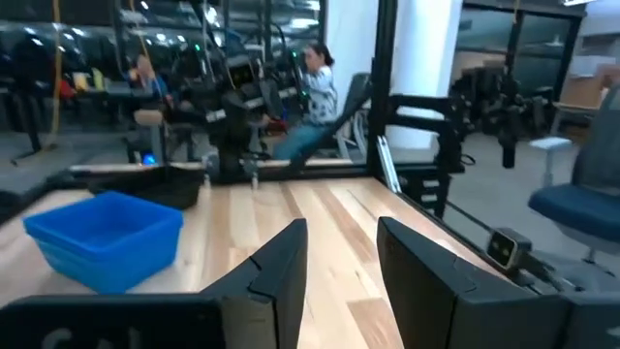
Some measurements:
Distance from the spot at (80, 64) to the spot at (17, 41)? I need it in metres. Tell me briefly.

The distance is about 0.57 meters.

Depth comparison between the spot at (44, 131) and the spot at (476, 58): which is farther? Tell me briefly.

The spot at (476, 58), by depth.

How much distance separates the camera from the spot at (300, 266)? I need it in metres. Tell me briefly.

0.09 meters.

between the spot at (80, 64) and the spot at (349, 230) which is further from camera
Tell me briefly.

The spot at (80, 64) is deeper.

